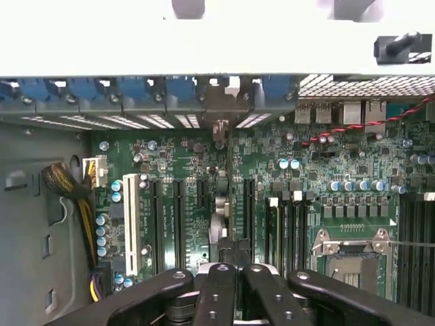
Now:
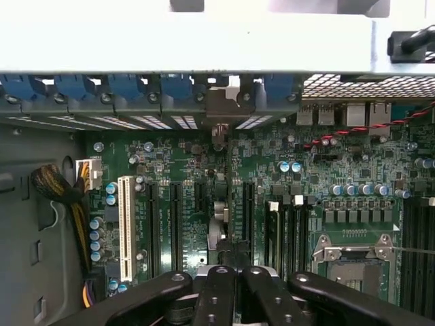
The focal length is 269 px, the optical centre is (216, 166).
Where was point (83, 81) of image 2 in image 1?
[94, 82]
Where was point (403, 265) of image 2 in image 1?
[400, 259]
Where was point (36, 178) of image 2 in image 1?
[47, 175]
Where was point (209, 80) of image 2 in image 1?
[210, 81]
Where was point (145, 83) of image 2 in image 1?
[151, 84]
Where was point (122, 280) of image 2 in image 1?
[128, 274]
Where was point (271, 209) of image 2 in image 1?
[271, 205]
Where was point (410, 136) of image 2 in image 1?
[405, 133]
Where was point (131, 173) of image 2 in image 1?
[135, 171]
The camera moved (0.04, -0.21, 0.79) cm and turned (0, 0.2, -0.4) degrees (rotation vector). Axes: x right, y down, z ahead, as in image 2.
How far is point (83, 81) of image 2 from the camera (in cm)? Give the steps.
In image 1: (94, 82)
Lens distortion: small
Corrected for the turn = (94, 82) rotated by (0, -0.2, 0.4) degrees = (93, 81)
Shift in x = 93 − 83 = 10 px
Pixels from centre = 93 − 216 = -123 px
Depth = (focal length × move right − pixels from centre × move ahead) ÷ shift = (269 × 0.04 − (-123) × 0.79) ÷ 10 = (10.76 − (-97.17)) ÷ 10 = 107.93 ÷ 10 = 10.8 cm
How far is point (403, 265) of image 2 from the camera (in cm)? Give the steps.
In image 1: (400, 259)
Lens distortion: small
Corrected for the turn = (400, 259) rotated by (0, -0.2, 0.4) degrees = (398, 260)
Shift in x = 398 − 403 = -5 px, too small to triangulate
Estimated depth ≈ 23.6 cm
